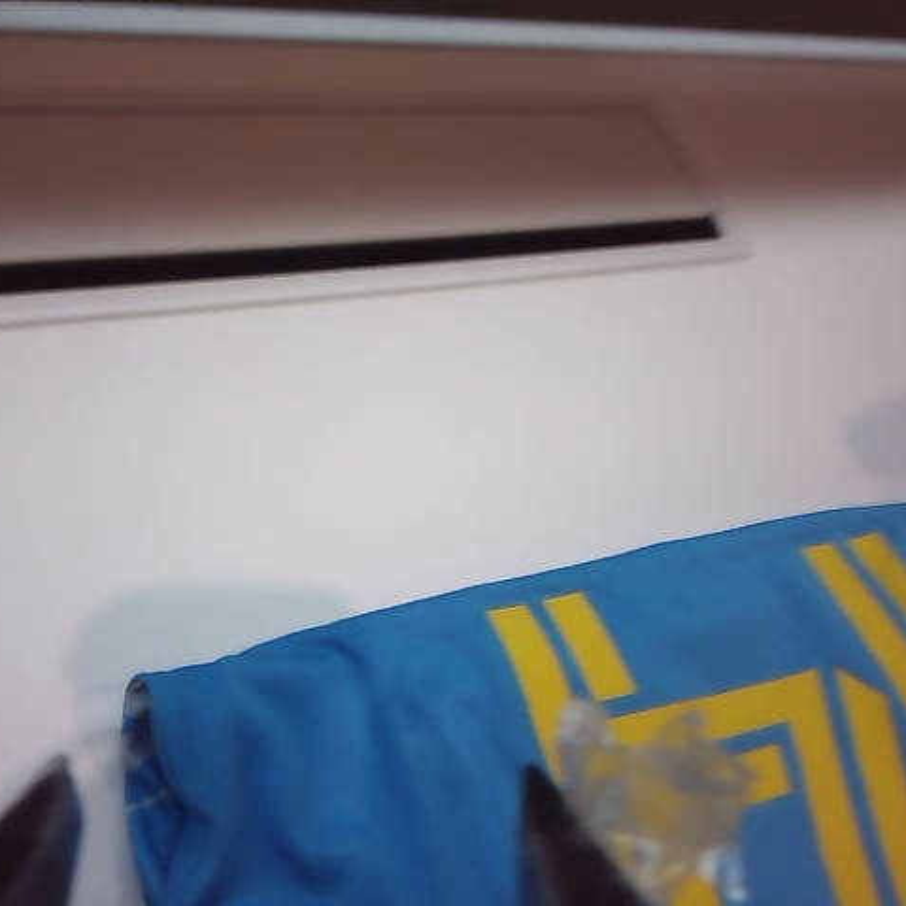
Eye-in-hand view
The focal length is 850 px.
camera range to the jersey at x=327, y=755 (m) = 0.246
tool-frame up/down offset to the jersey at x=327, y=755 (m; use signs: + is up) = -0.115
